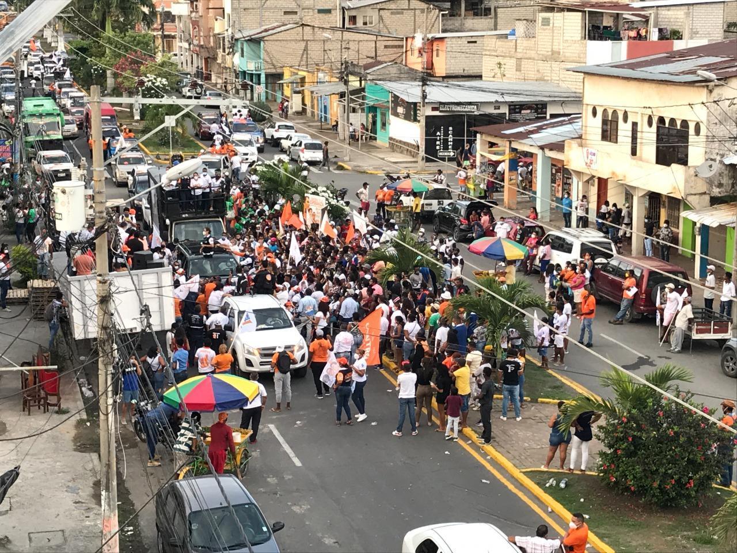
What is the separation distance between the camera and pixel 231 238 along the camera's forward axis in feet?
124

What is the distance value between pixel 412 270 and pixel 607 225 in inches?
500

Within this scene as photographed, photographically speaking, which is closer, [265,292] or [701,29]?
[265,292]

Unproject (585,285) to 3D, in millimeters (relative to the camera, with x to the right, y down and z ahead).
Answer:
(5346, 220, 29281)

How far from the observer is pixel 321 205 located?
116 feet

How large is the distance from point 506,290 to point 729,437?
746 centimetres

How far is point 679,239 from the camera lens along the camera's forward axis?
122 ft

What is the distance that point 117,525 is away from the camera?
16.9 metres

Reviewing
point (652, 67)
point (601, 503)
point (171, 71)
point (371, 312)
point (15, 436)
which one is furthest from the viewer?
point (171, 71)

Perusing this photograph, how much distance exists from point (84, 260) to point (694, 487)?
1541 cm

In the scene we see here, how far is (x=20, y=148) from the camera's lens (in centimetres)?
4703

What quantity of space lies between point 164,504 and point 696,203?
22347 mm

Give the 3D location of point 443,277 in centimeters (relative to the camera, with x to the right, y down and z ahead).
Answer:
(192, 4, 3033)

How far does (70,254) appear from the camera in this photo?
27797mm

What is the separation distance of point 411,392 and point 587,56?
33.8 m

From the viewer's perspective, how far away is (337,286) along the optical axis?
28.0m

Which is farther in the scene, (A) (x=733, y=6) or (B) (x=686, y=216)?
(A) (x=733, y=6)

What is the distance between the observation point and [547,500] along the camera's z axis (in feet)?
61.0

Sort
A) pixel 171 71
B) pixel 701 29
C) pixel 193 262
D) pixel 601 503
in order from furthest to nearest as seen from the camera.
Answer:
pixel 171 71
pixel 701 29
pixel 193 262
pixel 601 503

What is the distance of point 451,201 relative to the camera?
42.6 meters

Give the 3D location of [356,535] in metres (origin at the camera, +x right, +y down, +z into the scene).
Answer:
(-0.17, 3.81, 17.48)

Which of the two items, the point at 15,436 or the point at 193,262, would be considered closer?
the point at 15,436

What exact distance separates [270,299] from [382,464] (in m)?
7.14
